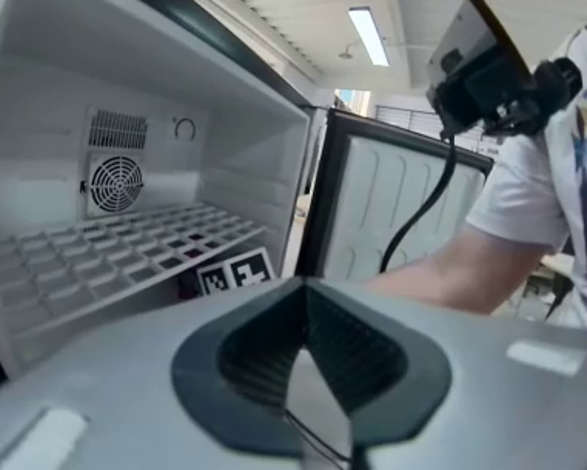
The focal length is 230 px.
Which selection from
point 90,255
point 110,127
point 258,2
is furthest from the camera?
point 258,2

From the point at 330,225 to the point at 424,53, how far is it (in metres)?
3.235

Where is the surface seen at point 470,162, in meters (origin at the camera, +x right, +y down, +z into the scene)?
(0.347, -0.122, 0.369)

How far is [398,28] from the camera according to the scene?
1.546 m

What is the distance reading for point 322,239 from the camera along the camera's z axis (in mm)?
367

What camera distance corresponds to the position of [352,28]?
1999mm

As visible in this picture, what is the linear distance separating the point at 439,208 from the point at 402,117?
3662mm

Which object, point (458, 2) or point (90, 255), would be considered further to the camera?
point (458, 2)

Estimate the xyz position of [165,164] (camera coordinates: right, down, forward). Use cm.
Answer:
(-20.9, -10.5, 33.7)

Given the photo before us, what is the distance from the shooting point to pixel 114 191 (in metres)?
0.273

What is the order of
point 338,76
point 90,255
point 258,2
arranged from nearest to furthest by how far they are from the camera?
point 90,255, point 258,2, point 338,76

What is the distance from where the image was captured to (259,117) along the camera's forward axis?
0.337 m

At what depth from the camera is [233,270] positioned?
29.0 centimetres

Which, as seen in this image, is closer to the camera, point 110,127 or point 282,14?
point 110,127

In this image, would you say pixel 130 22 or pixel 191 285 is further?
pixel 191 285

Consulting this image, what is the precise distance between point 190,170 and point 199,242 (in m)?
0.179

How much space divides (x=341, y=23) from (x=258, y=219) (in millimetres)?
2924

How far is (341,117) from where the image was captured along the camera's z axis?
0.308 metres

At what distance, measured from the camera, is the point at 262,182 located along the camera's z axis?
1.221 feet

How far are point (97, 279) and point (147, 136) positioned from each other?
0.726 ft

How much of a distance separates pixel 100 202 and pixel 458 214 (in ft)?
1.990

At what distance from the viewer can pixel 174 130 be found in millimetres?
325

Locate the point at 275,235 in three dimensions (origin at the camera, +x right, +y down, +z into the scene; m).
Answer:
(-0.030, 0.000, 0.389)
